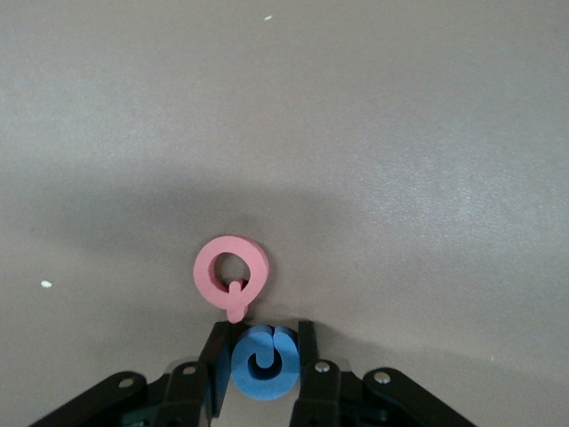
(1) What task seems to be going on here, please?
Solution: The gripper seems to be picking up or placing a letter-shaped piece.
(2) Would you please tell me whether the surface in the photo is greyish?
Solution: Yes, it's greyish.
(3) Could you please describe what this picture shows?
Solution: A black two-fingered gripper has a blue letter-shaped piece between its fingers, with a pink letter-shaped piece just beyond it on a plain grey surface.
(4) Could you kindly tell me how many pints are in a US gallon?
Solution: Eight US pints.
(5) What distance is the blue letter at (263, 359) from the camera at (m)?
Solution: 0.141
(6) Estimate how far from the lens the point at (552, 140) is. (Unit: m)
Solution: 0.146
